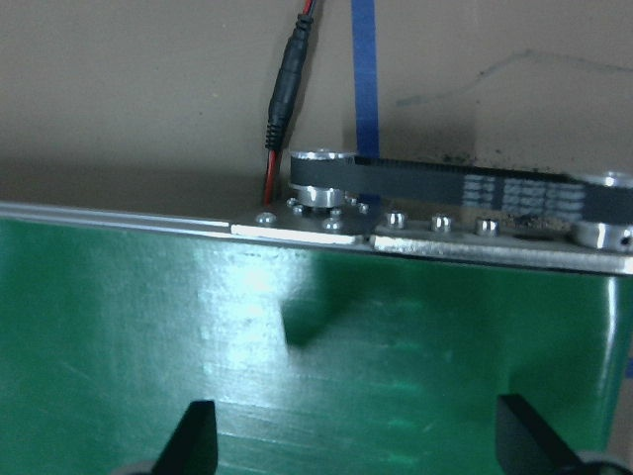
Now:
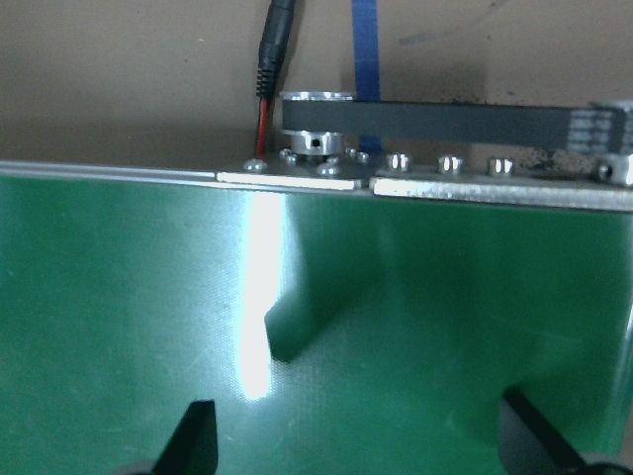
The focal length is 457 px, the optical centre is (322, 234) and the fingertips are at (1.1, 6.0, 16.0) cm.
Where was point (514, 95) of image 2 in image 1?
[501, 153]
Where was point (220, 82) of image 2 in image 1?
[231, 133]
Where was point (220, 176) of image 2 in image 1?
[234, 228]
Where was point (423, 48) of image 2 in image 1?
[419, 110]
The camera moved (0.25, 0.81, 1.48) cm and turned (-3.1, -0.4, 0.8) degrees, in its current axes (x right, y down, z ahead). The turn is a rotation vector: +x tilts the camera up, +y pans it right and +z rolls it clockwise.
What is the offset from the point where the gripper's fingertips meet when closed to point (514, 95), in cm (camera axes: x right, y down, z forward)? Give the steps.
In image 1: (501, 153)
Lens distortion: small
With the camera's turn undone = (501, 153) rotated by (3.1, 0.4, -0.8) degrees = (505, 124)
Shift in y = 124 − 95 = 29 px
Pixels from centre = 124 − 234 = -110 px
Depth = (focal length × move down − pixels from centre × move ahead) / shift = (457 × 0.81 − (-110) × 1.48) / 29 = (370.17 − (-162.8)) / 29 = 532.97 / 29 = 18.4 cm
Right of the camera = (x − centre x) × depth / focal length = (514 − 322) × 18.4 / 457 = 7.7 cm
Down from the camera = (y − centre y) × depth / focal length = (95 − 234) × 18.4 / 457 = -5.6 cm
Offset = (right, down, depth) − fingertips = (7.7, -5.6, 18.4) − (1.1, 6.0, 16.0) = (6.6, -11.6, 2.4) cm
Between the fingers? no
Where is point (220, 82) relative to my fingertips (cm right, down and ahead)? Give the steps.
In image 1: (231, 133)
Lens distortion: small
With the camera's turn undone = (231, 133) rotated by (3.1, 0.4, -0.8) degrees = (232, 108)
Shift in y = 108 − 82 = 26 px
Pixels from centre = 108 − 234 = -126 px
Depth = (focal length × move down − pixels from centre × move ahead) / shift = (457 × 0.81 − (-126) × 1.48) / 26 = (370.17 − (-186.48)) / 26 = 556.65 / 26 = 21.4 cm
Right of the camera = (x − centre x) × depth / focal length = (220 − 322) × 21.4 / 457 = -4.8 cm
Down from the camera = (y − centre y) × depth / focal length = (82 − 234) × 21.4 / 457 = -7.1 cm
Offset = (right, down, depth) − fingertips = (-4.8, -7.1, 21.4) − (1.1, 6.0, 16.0) = (-5.9, -13.1, 5.4) cm
Between the fingers? no
